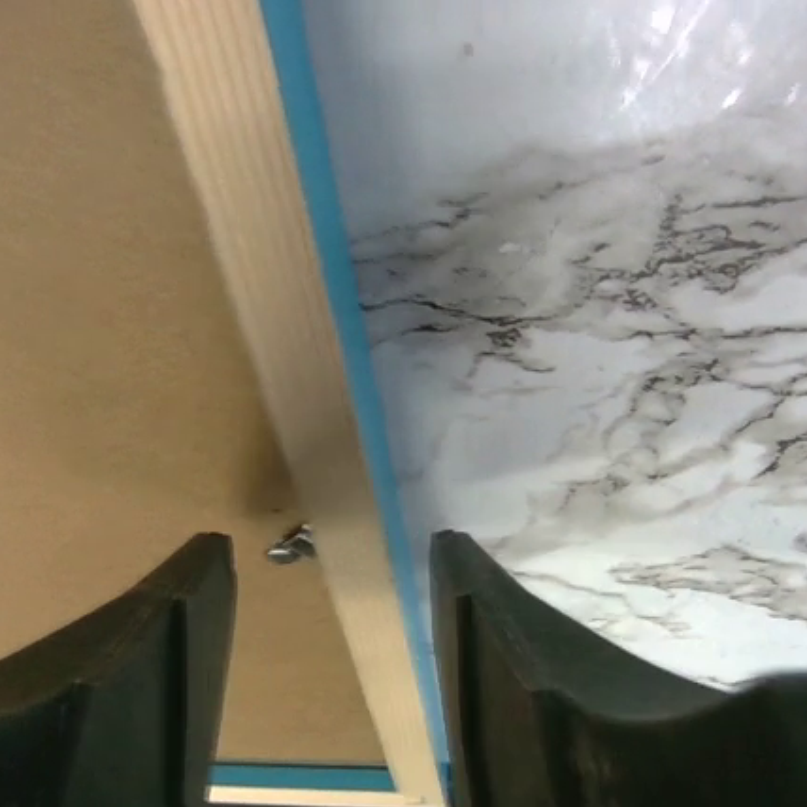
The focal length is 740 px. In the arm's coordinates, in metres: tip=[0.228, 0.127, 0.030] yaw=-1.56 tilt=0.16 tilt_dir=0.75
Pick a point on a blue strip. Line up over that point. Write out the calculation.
Blue strip: at (296, 85)
Going straight down, the gripper lands at: (333, 550)
Error right in the picture ~ -0.002 m
Error up in the picture ~ 0.085 m
Picture right, in the arm's axes = (cos(yaw), sin(yaw)) = (cos(-1.56), sin(-1.56)) = (0.011, -1.000)
Picture up, in the arm's axes = (-sin(yaw), cos(yaw)) = (1.000, 0.011)
Move = error right * picture right + error up * picture up = -0.002 * (0.011, -1.000) + 0.085 * (1.000, 0.011) = (0.085, 0.003) m
New position = tip + move = (0.228, 0.127) + (0.085, 0.003) = (0.313, 0.130) m
Distance to move = sqrt(0.085**2 + 0.003**2) = 0.085 m
Lined up to begin with (within 0.02 m)? 0.085 >= 0.02, so no
